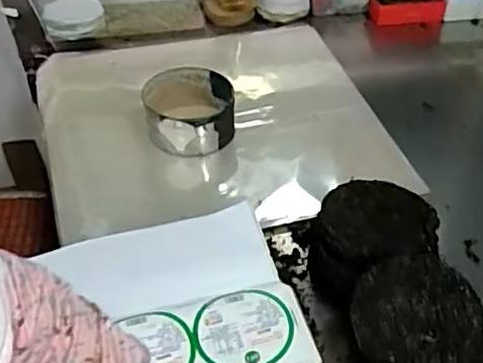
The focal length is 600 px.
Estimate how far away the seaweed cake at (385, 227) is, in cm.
104.8
